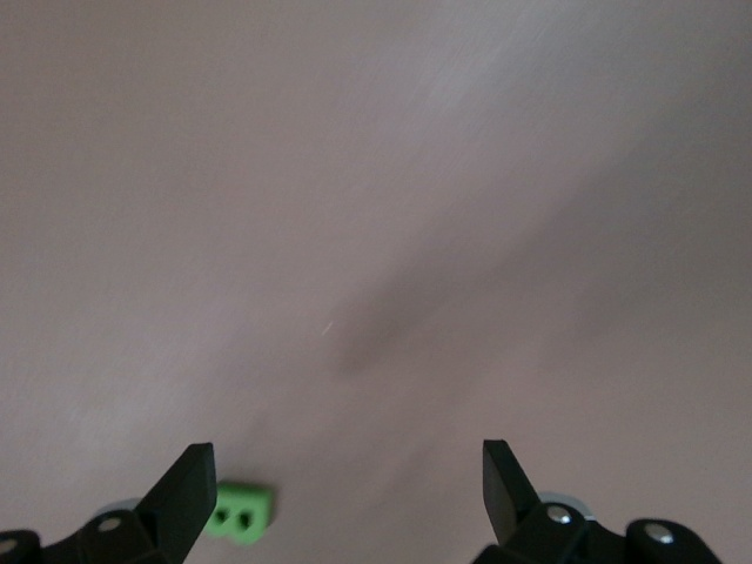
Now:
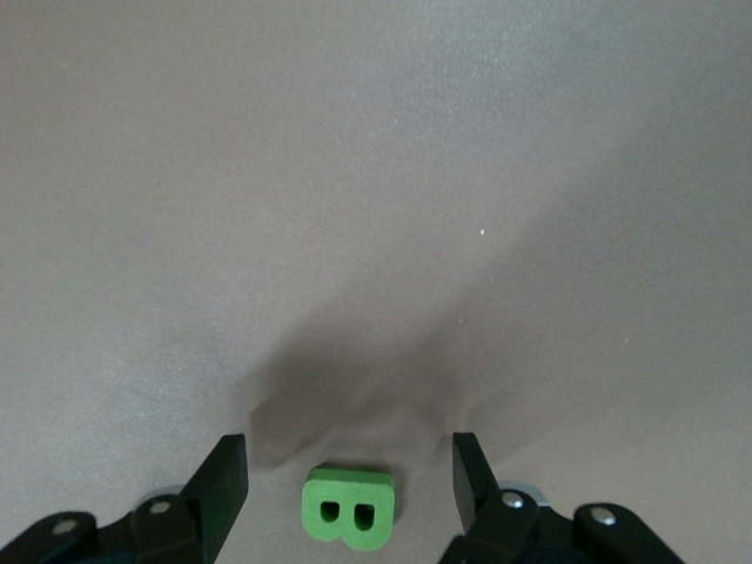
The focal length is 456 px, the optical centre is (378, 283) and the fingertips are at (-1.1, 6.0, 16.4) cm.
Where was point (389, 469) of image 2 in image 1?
[266, 486]
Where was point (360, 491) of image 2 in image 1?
[243, 502]
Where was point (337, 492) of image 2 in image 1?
[225, 503]
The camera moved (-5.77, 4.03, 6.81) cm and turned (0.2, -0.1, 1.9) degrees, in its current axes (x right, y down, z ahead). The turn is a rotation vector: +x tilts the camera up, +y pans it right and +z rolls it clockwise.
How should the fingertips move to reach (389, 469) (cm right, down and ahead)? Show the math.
Same point in image 1: (266, 486)
Lens distortion: small
Without the rotation = (266, 486) rotated by (-0.2, 0.1, -1.9) degrees = (273, 491)
Parallax in x = 273 - 389 = -116 px
Pixels from centre = 273 - 378 = -105 px
Depth = (focal length × move right - pixels from centre × move ahead) / parallax = (456 × (-5.77) - (-105) × 6.81) / (-116) = (-2631.12 - (-715.05)) / (-116) = -1916.07 / (-116) = 16.5 cm
Right of the camera = (x - centre x) × depth / focal length = (389 - 378) × 16.5 / 456 = 0.4 cm
Down from the camera = (y - centre y) × depth / focal length = (469 - 283) × 16.5 / 456 = 6.7 cm
From the fingertips = (right, down, depth) - fingertips = (0.4, 6.7, 16.5) - (-1.1, 6.0, 16.4) = (1.5, 0.7, 0.1) cm
If I closed now, would that point be between the fingertips? yes
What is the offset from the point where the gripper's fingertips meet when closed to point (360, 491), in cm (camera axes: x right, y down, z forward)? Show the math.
Same point in image 1: (243, 502)
Lens distortion: small
Without the rotation = (243, 502) rotated by (-0.2, 0.1, -1.9) degrees = (251, 508)
Parallax in x = 251 - 360 = -109 px
Pixels from centre = 251 - 378 = -127 px
Depth = (focal length × move right - pixels from centre × move ahead) / parallax = (456 × (-5.77) - (-127) × 6.81) / (-109) = (-2631.12 - (-864.87)) / (-109) = -1766.25 / (-109) = 16.2 cm
Right of the camera = (x - centre x) × depth / focal length = (360 - 378) × 16.2 / 456 = -0.6 cm
Down from the camera = (y - centre y) × depth / focal length = (491 - 283) × 16.2 / 456 = 7.4 cm
From the fingertips = (right, down, depth) - fingertips = (-0.6, 7.4, 16.2) - (-1.1, 6.0, 16.4) = (0.5, 1.4, -0.2) cm
If I closed now, would that point be between the fingertips? maybe
